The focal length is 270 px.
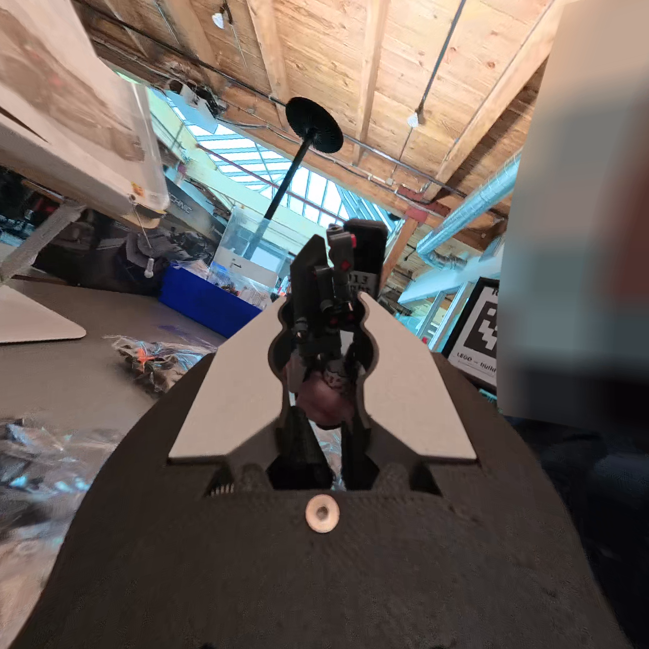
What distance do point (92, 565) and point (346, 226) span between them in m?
0.255

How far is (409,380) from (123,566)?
0.072 m

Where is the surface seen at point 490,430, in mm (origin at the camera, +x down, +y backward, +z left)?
(26, -68, -41)

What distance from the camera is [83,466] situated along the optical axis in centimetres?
17.8

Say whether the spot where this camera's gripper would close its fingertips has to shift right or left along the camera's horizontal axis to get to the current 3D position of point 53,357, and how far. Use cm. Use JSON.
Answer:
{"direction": "left", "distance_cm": 26.8}

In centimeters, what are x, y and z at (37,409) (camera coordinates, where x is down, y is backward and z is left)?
(6.3, -20.3, 21.4)

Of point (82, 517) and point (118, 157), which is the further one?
point (118, 157)

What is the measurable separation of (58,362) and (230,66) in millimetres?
5459

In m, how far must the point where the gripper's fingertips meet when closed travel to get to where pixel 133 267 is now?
0.610

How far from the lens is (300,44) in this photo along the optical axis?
309.0 cm

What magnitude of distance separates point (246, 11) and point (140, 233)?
414.5 centimetres

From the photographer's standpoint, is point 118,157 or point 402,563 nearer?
point 402,563

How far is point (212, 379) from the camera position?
8.2 cm

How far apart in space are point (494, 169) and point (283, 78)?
293.8 cm

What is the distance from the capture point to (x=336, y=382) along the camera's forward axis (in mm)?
219

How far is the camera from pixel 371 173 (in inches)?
166.79

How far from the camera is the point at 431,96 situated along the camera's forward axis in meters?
2.899

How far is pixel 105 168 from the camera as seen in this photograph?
0.304 metres

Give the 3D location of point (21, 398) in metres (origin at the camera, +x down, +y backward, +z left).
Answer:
(0.056, -0.205, 0.228)

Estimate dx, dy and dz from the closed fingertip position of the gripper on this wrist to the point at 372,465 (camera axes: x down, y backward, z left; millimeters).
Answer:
(105, -21, -30)

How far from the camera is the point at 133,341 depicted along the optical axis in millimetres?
329

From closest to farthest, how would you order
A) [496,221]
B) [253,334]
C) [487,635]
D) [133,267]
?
[487,635], [253,334], [133,267], [496,221]

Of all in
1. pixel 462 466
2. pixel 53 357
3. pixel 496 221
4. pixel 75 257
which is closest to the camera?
pixel 462 466

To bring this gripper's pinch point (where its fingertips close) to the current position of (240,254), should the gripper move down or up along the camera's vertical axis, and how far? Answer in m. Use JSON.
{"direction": "up", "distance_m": 0.158}

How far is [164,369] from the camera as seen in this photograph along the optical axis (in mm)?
312

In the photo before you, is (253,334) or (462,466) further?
(253,334)

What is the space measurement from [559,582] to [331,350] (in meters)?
0.107
